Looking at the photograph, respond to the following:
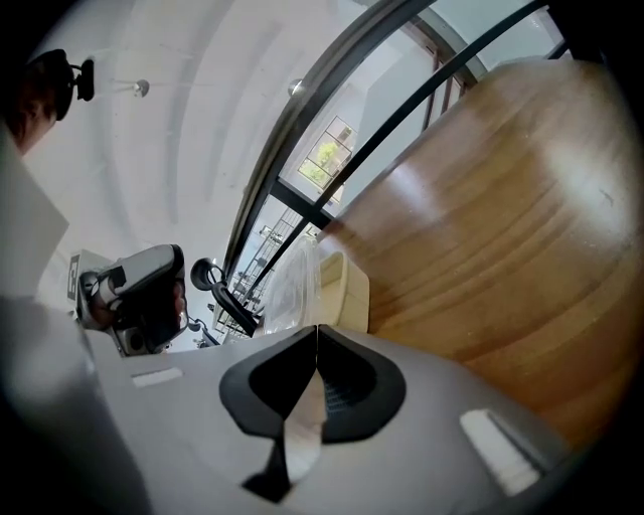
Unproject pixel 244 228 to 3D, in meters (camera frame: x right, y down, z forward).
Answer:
(-0.322, -0.106, 0.617)

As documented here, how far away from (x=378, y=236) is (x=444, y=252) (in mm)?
100

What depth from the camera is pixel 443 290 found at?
3.80 inches

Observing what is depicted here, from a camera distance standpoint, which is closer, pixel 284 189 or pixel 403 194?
pixel 403 194

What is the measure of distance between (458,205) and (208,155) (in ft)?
17.144

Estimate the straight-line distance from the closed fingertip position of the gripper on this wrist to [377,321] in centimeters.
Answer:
6.7

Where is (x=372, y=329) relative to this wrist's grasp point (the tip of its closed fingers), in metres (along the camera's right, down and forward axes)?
(0.057, 0.018, 0.023)

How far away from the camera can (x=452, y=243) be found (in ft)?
0.350

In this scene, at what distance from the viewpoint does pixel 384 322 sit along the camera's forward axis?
0.404ft

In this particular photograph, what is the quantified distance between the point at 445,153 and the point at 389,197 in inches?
4.41

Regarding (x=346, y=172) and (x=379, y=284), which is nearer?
(x=379, y=284)

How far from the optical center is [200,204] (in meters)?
4.329

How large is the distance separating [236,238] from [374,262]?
66.9 cm

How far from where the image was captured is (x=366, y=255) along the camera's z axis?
0.667ft

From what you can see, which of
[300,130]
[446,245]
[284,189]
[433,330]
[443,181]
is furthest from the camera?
[284,189]

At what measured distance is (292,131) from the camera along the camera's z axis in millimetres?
345

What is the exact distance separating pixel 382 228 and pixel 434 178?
0.327ft

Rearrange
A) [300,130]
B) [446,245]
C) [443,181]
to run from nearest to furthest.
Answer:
1. [446,245]
2. [443,181]
3. [300,130]

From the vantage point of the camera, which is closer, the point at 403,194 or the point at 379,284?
the point at 379,284

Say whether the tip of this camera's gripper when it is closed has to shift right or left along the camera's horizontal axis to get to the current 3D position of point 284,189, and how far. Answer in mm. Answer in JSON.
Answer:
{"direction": "left", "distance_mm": 106}

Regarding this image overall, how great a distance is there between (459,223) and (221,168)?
5.869m

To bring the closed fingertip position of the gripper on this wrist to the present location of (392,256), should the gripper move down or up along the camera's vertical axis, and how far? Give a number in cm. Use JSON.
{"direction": "up", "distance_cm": 4.9}

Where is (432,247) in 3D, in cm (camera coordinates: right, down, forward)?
(10.5, -0.5, 12.3)

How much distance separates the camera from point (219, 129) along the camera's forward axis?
2898 millimetres

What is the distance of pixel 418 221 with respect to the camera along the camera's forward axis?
0.503ft

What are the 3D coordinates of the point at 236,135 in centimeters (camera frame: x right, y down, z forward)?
(-243.4, -352.8, 356.1)

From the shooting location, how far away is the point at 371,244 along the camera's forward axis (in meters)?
0.208
